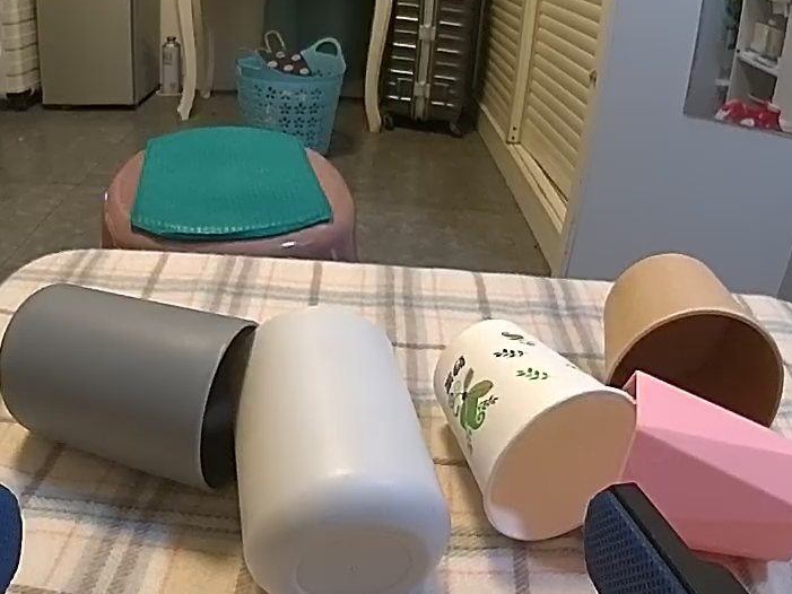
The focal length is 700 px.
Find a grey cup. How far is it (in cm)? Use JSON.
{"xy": [112, 383], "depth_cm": 25.7}
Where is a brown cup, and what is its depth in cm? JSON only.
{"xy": [694, 338], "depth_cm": 30.7}
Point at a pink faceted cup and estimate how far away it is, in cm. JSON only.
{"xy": [733, 479], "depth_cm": 21.8}
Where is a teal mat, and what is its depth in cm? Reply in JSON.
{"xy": [231, 197], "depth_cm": 66.1}
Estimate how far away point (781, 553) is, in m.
0.217
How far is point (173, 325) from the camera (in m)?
0.265
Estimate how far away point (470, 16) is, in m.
2.238
